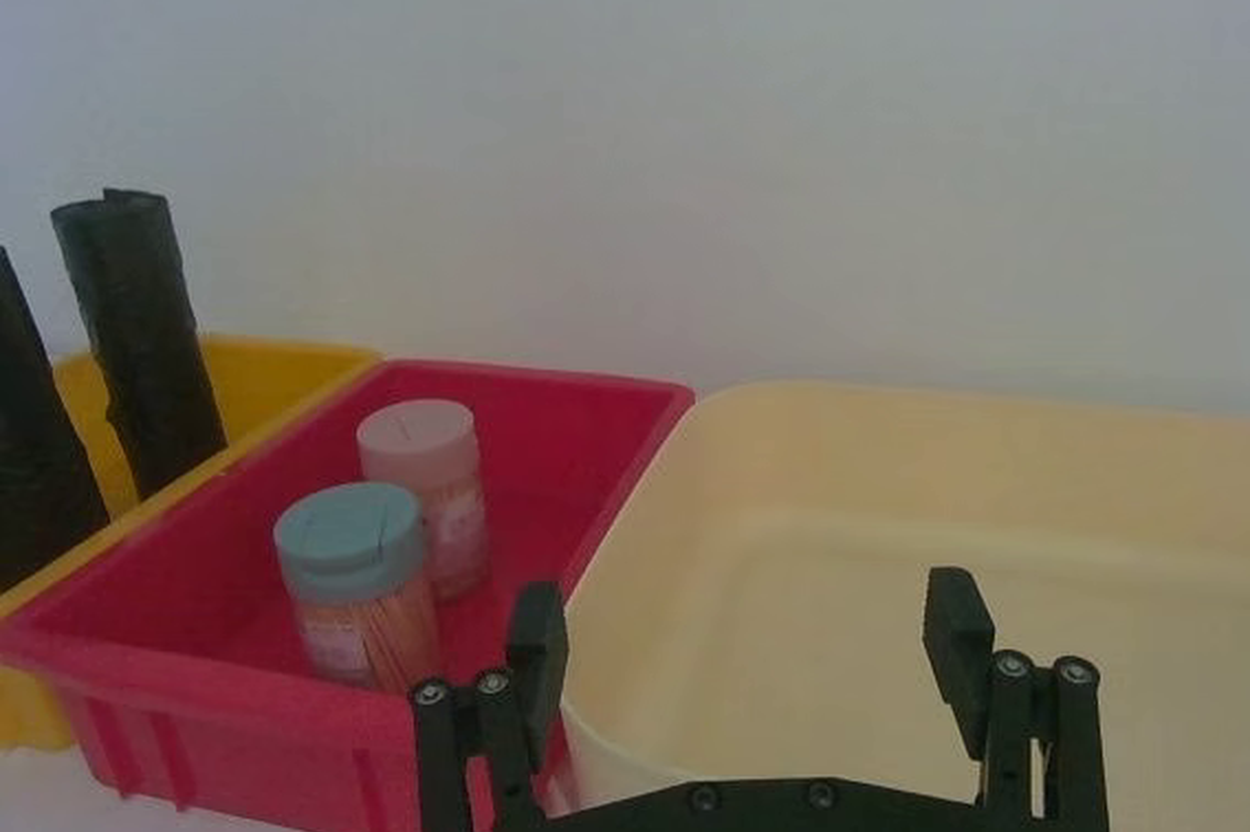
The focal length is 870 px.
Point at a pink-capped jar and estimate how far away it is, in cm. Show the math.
Position in the image: (419, 443)
Endpoints: (410, 400), (444, 600)
Size in the image = √((444 − 410)² + (600 − 400)²) = 203 px
Real size ≈ 9.2 cm
Depth = focal length × real size / size in the image = 870 × 9.2 / 203 = 39.4 cm
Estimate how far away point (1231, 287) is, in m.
0.47
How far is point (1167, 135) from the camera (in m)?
0.45
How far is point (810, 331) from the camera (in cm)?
53.6
